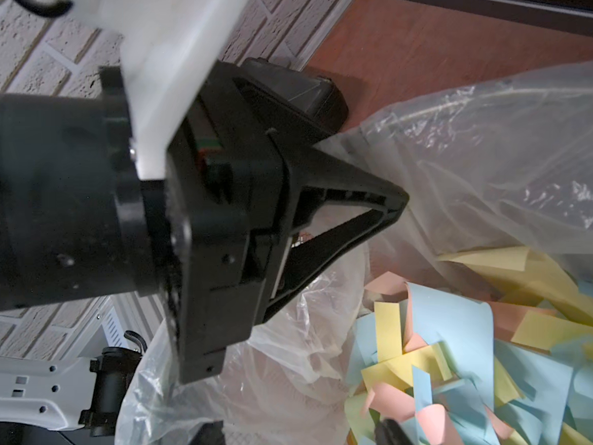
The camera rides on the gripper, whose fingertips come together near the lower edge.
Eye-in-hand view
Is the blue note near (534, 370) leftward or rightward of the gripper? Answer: right
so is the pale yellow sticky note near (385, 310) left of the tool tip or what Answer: no
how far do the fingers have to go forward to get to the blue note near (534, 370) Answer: 72 millimeters
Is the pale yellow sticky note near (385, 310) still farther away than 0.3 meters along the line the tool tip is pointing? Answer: no
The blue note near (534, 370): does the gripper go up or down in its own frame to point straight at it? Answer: down
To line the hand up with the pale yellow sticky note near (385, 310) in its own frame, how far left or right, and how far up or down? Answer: right by 57 millimeters, down by 55 millimeters
